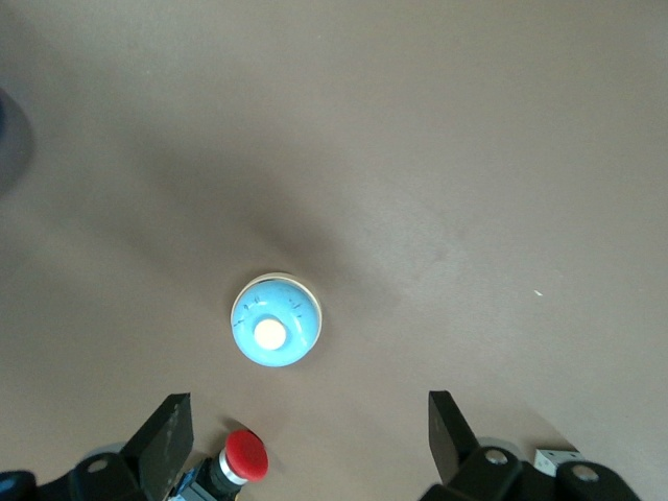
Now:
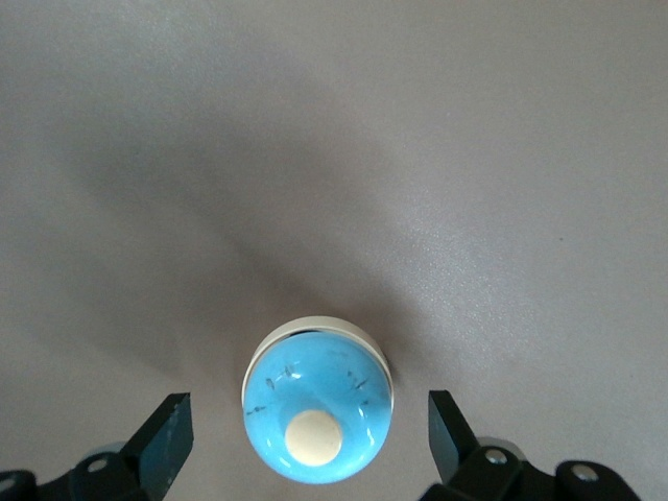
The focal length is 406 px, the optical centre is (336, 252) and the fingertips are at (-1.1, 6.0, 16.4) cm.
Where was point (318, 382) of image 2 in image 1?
[273, 305]
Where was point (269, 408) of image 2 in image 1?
[246, 320]
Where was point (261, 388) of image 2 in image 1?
[241, 310]
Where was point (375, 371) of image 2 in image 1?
[306, 300]
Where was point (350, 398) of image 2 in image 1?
[290, 313]
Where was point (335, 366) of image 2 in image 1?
[282, 297]
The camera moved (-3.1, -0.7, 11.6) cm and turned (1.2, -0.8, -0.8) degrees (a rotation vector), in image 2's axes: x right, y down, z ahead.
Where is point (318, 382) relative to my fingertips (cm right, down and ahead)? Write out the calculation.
Match in image 1: (273, 305)
Lens distortion: small
Corrected for the turn = (273, 305) rotated by (-1.2, 0.8, 0.8) degrees = (278, 313)
Parallax in y = 313 - 382 = -69 px
Pixels from centre = 313 - 252 = 61 px
Depth = (focal length * move down - pixels from centre * move ahead) / parallax = (406 * (-0.7) - 61 * 11.6) / (-69) = (-284.2 - 707.6) / (-69) = -991.8 / (-69) = 14.4 cm
Right of the camera = (x - centre x) * depth / focal length = (318 - 336) * 14.4 / 406 = -0.6 cm
Down from the camera = (y - centre y) * depth / focal length = (382 - 252) * 14.4 / 406 = 4.6 cm
Offset = (right, down, depth) - fingertips = (-0.6, 4.6, 14.4) - (-1.1, 6.0, 16.4) = (0.5, -1.4, -2.0) cm
Would closing now pinch that exact spot? maybe
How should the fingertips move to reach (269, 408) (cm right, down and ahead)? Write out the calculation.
Match in image 1: (246, 320)
Lens distortion: small
Corrected for the turn = (246, 320) rotated by (-1.2, 0.8, 0.8) degrees = (251, 327)
Parallax in y = 327 - 408 = -81 px
Pixels from centre = 327 - 252 = 75 px
Depth = (focal length * move down - pixels from centre * move ahead) / parallax = (406 * (-0.7) - 75 * 11.6) / (-81) = (-284.2 - 870) / (-81) = -1154.2 / (-81) = 14.2 cm
Right of the camera = (x - centre x) * depth / focal length = (269 - 336) * 14.2 / 406 = -2.3 cm
Down from the camera = (y - centre y) * depth / focal length = (408 - 252) * 14.2 / 406 = 5.5 cm
Offset = (right, down, depth) - fingertips = (-2.3, 5.5, 14.2) - (-1.1, 6.0, 16.4) = (-1.2, -0.5, -2.2) cm
Would closing now pinch that exact spot? yes
